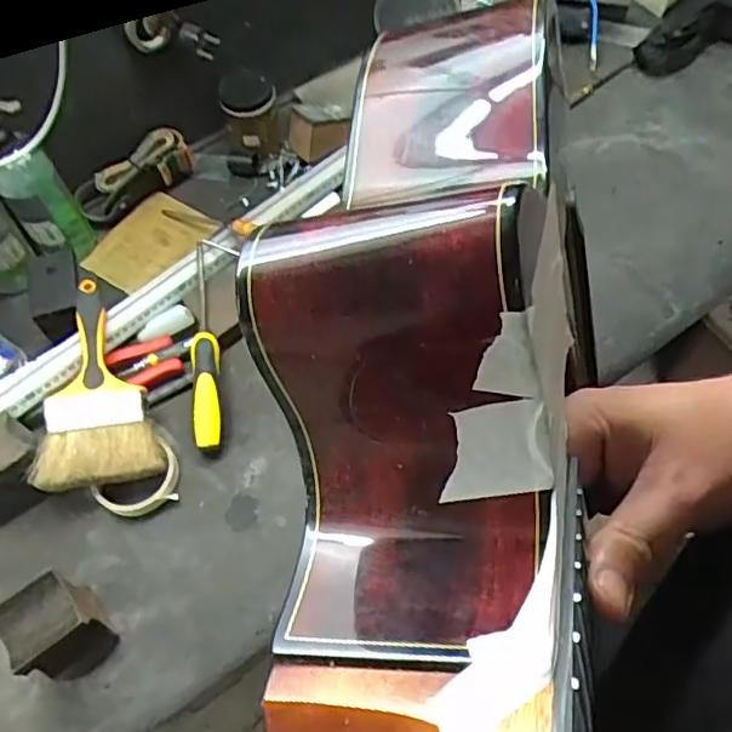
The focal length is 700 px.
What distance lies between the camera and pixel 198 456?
0.72 m

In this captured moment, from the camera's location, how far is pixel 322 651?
22.7 centimetres

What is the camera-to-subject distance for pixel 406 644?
0.22m

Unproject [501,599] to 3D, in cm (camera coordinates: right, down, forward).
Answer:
(4.4, 7.6, 22.6)

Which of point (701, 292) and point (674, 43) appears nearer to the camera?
point (701, 292)

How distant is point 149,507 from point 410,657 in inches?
21.10

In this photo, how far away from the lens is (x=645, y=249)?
854 millimetres

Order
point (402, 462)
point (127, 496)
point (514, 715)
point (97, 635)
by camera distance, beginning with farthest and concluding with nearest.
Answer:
point (127, 496) > point (97, 635) > point (402, 462) > point (514, 715)

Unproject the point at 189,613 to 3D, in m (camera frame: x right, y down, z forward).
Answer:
(-0.165, 0.232, 0.654)

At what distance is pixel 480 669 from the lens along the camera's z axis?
206mm

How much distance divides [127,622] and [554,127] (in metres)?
0.76

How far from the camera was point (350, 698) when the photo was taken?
21.2 cm

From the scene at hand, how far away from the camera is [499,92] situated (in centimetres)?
42.9

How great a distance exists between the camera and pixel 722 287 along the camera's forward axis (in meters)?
0.81

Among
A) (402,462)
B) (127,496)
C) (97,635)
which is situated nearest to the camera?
(402,462)

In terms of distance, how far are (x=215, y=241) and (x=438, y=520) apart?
660mm

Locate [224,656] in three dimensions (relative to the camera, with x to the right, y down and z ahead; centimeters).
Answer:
(-12.9, 26.5, 63.8)

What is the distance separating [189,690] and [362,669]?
479mm

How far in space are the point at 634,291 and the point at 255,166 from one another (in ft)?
1.64

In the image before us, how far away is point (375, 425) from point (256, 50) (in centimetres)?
76.2

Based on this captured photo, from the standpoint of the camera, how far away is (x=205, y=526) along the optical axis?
695mm

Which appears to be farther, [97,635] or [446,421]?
[97,635]
